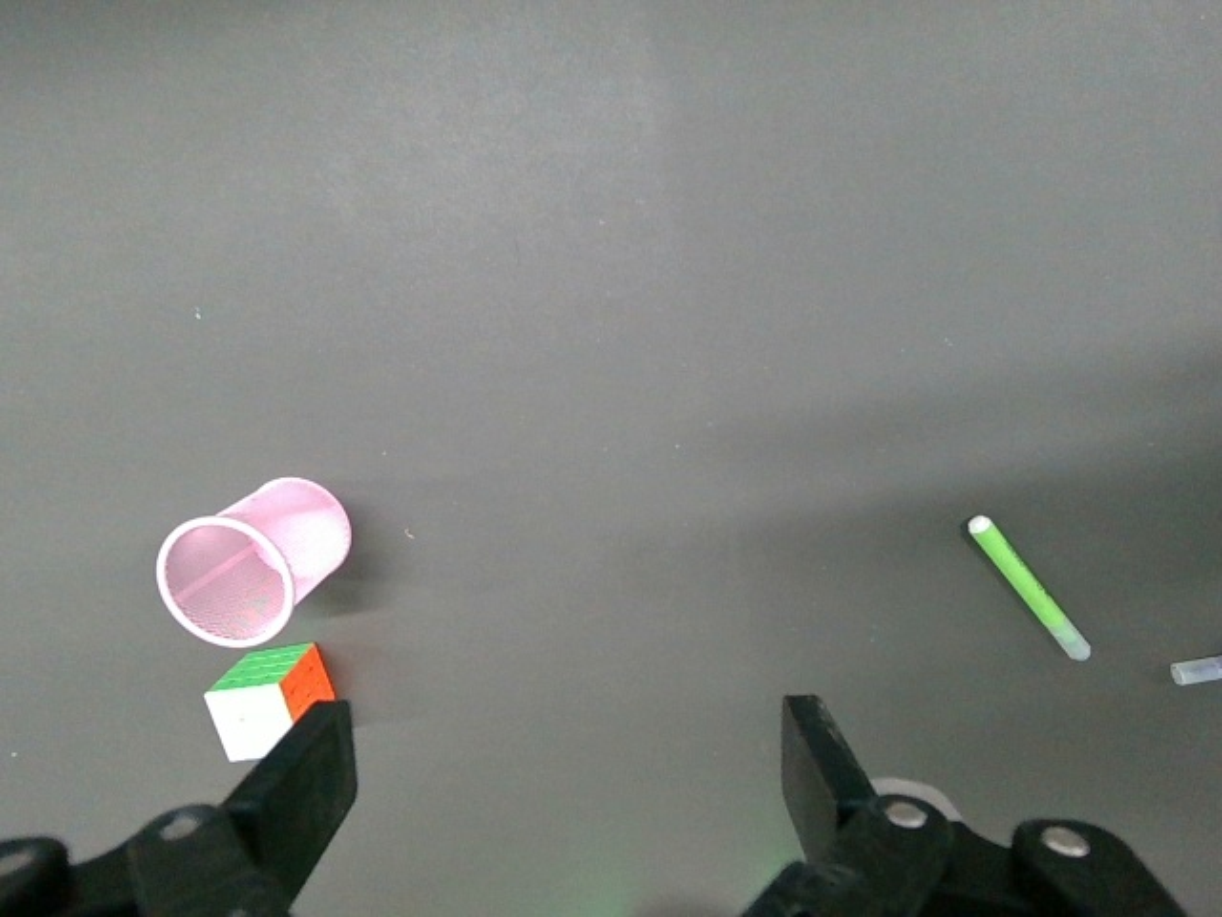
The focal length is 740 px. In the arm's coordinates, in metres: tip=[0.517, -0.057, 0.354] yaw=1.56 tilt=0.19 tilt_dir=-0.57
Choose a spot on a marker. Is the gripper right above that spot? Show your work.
Marker: at (986, 533)
Spot straight below the gripper: (653, 428)
Gap right in the picture ≈ 0.226 m
Gap up in the picture ≈ -0.073 m
Picture right, in the arm's axes = (cos(yaw), sin(yaw)) = (cos(1.56), sin(1.56)) = (0.011, 1.000)
Picture up, in the arm's axes = (-sin(yaw), cos(yaw)) = (-1.000, 0.011)
Move = gap right · picture right + gap up · picture up = 0.226 · (0.011, 1.000) + (-0.073) · (-1.000, 0.011) = (0.075, 0.225) m
Goal = tip + move = (0.517, -0.057) + (0.075, 0.225) = (0.592, 0.168) m
Distance to move = √(0.075² + 0.225²) = 0.237 m
Lined up (within 0.02 m)? 0.237 ≥ 0.02, so no
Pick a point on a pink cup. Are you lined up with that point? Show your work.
Pink cup: at (235, 568)
Spot straight below the gripper: (653, 428)
Gap right in the picture ≈ -0.296 m
Gap up in the picture ≈ -0.092 m
Picture right, in the arm's axes = (cos(yaw), sin(yaw)) = (cos(1.56), sin(1.56)) = (0.011, 1.000)
Picture up, in the arm's axes = (-sin(yaw), cos(yaw)) = (-1.000, 0.011)
Move = gap right · picture right + gap up · picture up = -0.296 · (0.011, 1.000) + (-0.092) · (-1.000, 0.011) = (0.089, -0.297) m
Goal = tip + move = (0.517, -0.057) + (0.089, -0.297) = (0.606, -0.354) m
Distance to move = √(0.089² + (-0.297)²) = 0.310 m
Lined up (within 0.02 m)? 0.310 ≥ 0.02, so no
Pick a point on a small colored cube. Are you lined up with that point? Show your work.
Small colored cube: at (273, 686)
Spot straight below the gripper: (653, 428)
Gap right in the picture ≈ -0.270 m
Gap up in the picture ≈ -0.175 m
Picture right, in the arm's axes = (cos(yaw), sin(yaw)) = (cos(1.56), sin(1.56)) = (0.011, 1.000)
Picture up, in the arm's axes = (-sin(yaw), cos(yaw)) = (-1.000, 0.011)
Move = gap right · picture right + gap up · picture up = -0.270 · (0.011, 1.000) + (-0.175) · (-1.000, 0.011) = (0.172, -0.272) m
Goal = tip + move = (0.517, -0.057) + (0.172, -0.272) = (0.689, -0.329) m
Distance to move = √(0.172² + (-0.272)²) = 0.322 m
Lined up (within 0.02 m)? 0.322 ≥ 0.02, so no
